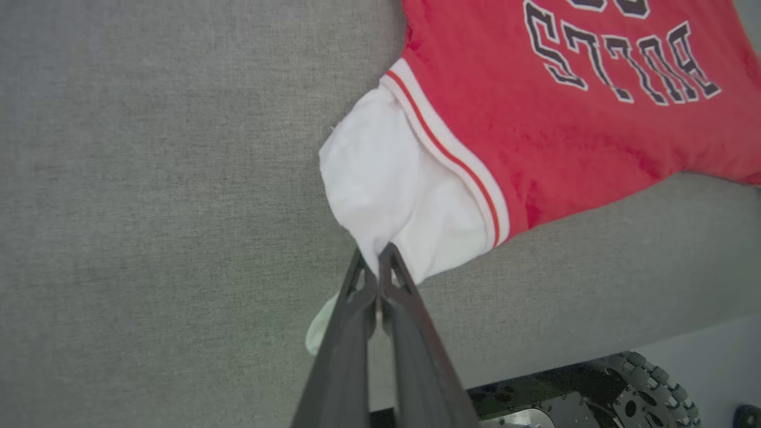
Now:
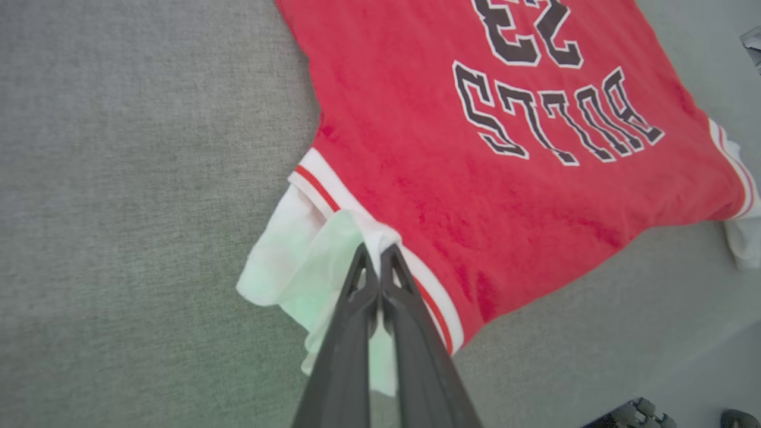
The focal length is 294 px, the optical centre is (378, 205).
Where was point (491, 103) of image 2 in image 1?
[556, 40]
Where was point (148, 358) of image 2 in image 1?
[260, 212]
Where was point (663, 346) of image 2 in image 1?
[687, 293]
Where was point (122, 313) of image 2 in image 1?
[242, 175]
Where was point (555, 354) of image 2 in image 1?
[584, 275]
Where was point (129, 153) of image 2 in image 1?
[252, 51]
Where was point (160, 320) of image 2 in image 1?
[271, 184]
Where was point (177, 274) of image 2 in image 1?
[285, 151]
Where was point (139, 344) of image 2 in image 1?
[254, 200]
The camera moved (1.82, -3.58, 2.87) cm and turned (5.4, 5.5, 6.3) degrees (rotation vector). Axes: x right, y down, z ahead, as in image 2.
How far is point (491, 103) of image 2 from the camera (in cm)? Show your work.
In image 1: (556, 40)
Lens distortion: small
Corrected for the turn = (556, 40) rotated by (-5.4, -5.5, -6.3) degrees = (497, 66)
Parallax in y = 66 - 103 = -37 px
Pixels from centre = 66 - 205 = -139 px
Depth = (focal length × move down - pixels from centre × move ahead) / parallax = (294 × (-3.58) - (-139) × 2.87) / (-37) = (-1052.52 - (-398.93)) / (-37) = -653.59 / (-37) = 17.7 cm
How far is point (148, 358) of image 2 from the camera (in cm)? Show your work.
In image 1: (260, 212)
Lens distortion: small
Corrected for the turn = (260, 212) rotated by (-5.4, -5.5, -6.3) degrees = (228, 256)
Parallax in y = 256 - 358 = -102 px
Pixels from centre = 256 - 205 = 51 px
Depth = (focal length × move down - pixels from centre × move ahead) / parallax = (294 × (-3.58) - 51 × 2.87) / (-102) = (-1052.52 - 146.37) / (-102) = -1198.89 / (-102) = 11.8 cm
